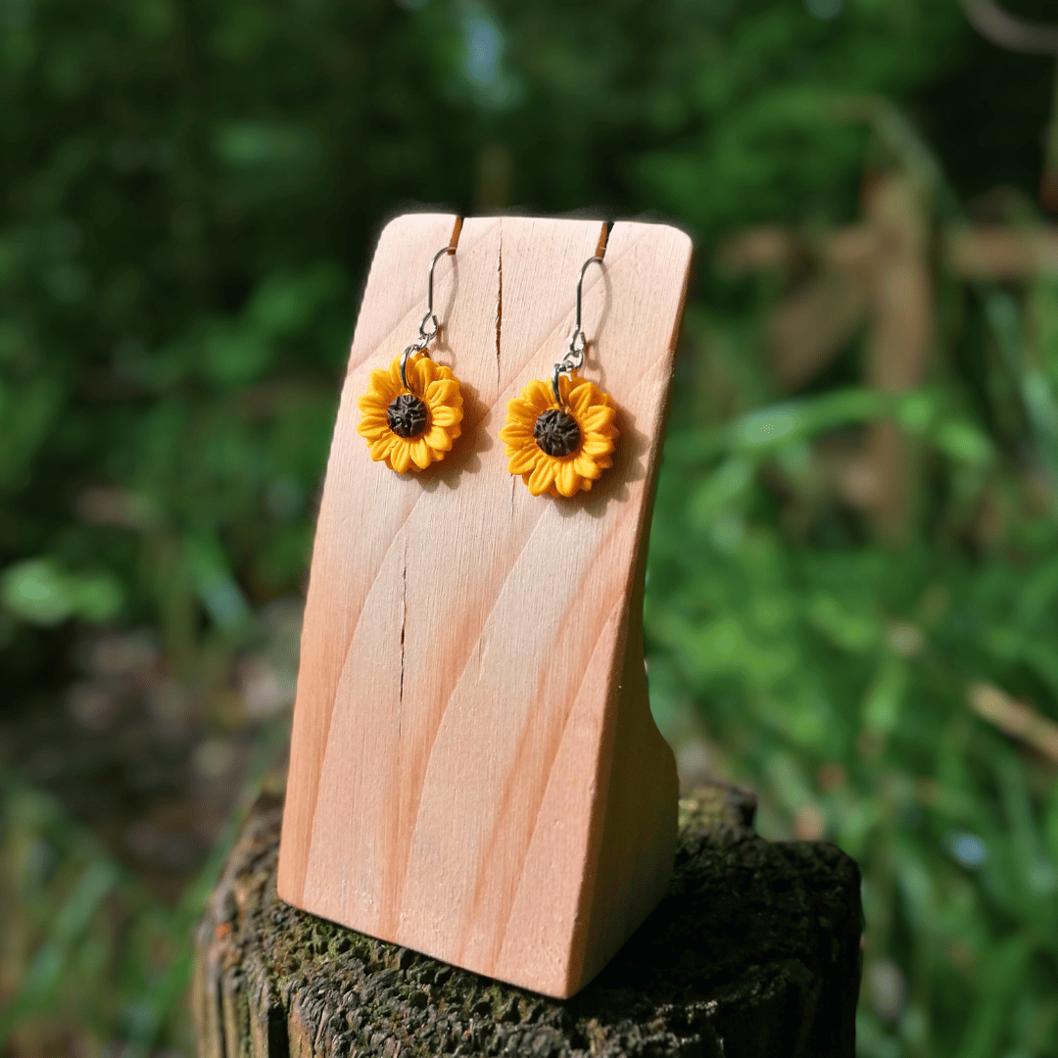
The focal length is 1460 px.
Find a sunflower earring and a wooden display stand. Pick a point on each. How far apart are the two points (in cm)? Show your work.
Sunflower earring: pixel (560, 424), depth ≈ 19.0 cm
Wooden display stand: pixel (490, 622), depth ≈ 19.7 cm
Difference across the image ≈ 2.8 cm
Depth difference = 19.7 - 19.0 = 0.7 cm
Total distance = √(difference across the image² + depth difference²) = √(2.8² + 0.7²) = 2.9 cm
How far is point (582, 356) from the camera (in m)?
0.20
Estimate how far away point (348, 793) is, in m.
0.21
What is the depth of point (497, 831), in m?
0.20
